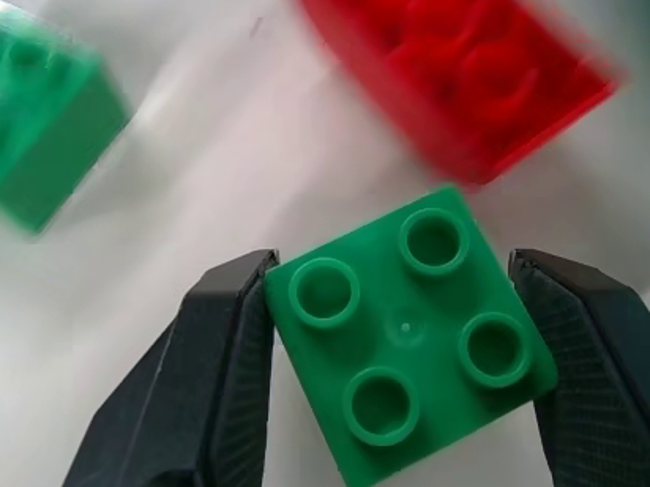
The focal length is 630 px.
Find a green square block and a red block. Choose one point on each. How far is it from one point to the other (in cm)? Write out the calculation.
Green square block: pixel (412, 338), depth ~ 8.7 cm
Red block: pixel (447, 41), depth ~ 11.5 cm
Offset in the image plane ~ 5.0 cm
Depth offset = 11.5 - 8.7 = 2.8 cm
Total distance = sqrt(offset in the image plane**2 + depth offset**2) = sqrt(5.0**2 + 2.8**2) = 5.7 cm
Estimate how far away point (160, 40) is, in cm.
14.9
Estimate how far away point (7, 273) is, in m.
0.124
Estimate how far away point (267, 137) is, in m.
0.136
